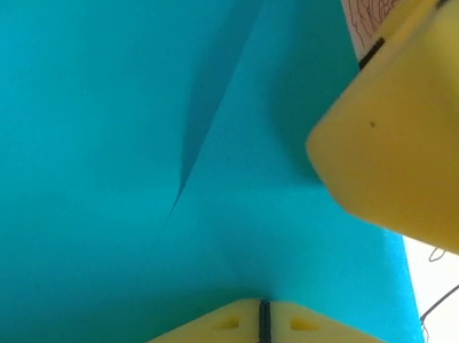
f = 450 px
Operator: left/right distance from the fingertips to the teal paper located at (116, 60)
Robot: Left by 3.0 cm
Operator: How far ahead of your fingertips is the teal paper located at (116, 60), counting only the way the gripper faces?
Robot: About 2.1 cm
